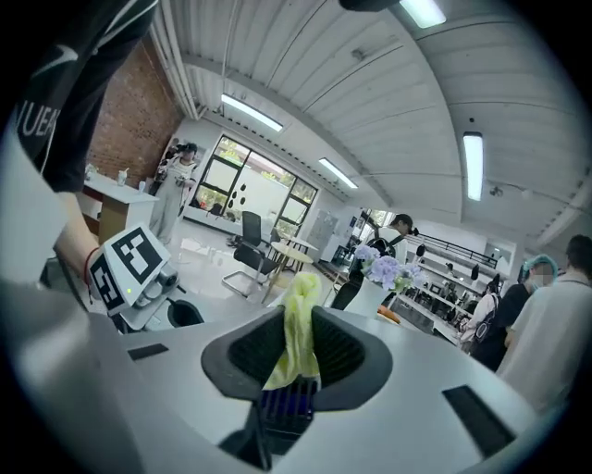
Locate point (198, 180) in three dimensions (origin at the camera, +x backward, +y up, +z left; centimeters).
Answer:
(-313.0, 154.5, 271.1)

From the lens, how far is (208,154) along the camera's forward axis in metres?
2.995

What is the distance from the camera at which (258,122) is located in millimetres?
2665

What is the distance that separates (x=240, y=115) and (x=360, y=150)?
2841 mm

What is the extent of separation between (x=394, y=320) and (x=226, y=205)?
492.1 cm

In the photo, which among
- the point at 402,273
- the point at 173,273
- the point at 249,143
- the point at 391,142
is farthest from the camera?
the point at 249,143

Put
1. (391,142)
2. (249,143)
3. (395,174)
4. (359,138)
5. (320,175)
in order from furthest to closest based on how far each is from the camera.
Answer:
(320,175) > (249,143) > (395,174) > (359,138) > (391,142)

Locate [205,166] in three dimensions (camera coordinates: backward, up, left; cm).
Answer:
(-309.1, 193.4, 250.0)

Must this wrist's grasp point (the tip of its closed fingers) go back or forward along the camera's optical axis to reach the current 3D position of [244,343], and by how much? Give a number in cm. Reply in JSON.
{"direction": "back", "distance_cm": 4.6}

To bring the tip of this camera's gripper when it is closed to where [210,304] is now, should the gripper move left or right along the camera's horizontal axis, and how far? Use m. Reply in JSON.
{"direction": "left", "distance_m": 0.959}

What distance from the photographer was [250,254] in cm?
182.4

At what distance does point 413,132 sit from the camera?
1283mm

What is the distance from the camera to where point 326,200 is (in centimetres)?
472.2

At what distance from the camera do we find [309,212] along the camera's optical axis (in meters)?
4.845

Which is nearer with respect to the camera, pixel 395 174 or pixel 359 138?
pixel 359 138

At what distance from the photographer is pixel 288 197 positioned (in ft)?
14.863

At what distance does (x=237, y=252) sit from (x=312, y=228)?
3139mm

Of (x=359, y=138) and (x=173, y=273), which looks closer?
(x=173, y=273)

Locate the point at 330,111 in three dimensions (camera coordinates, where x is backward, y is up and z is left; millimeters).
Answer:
(-1687, 1954, -487)

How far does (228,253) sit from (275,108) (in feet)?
9.739

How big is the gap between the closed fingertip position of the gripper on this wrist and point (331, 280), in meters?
3.978

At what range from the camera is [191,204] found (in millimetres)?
3375

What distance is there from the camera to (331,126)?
201.5 cm

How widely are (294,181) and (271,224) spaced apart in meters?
1.621

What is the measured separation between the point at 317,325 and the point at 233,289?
1.928 meters

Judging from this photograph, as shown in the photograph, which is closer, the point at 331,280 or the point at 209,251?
the point at 209,251

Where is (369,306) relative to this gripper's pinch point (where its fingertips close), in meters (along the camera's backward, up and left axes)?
(-0.201, -0.119, -0.183)
